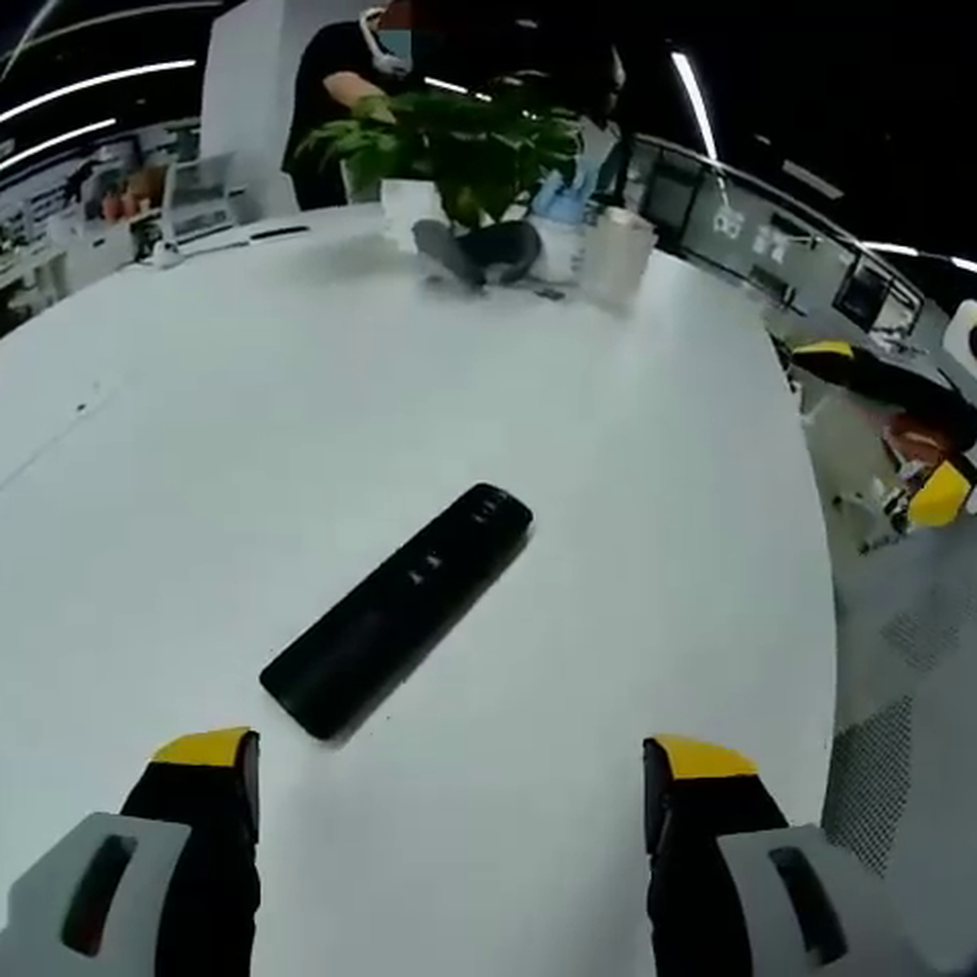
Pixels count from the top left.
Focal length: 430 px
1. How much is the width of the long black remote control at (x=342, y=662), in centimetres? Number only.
3.8
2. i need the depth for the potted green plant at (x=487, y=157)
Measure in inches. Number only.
15.2
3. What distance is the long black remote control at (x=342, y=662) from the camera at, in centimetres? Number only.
15.8
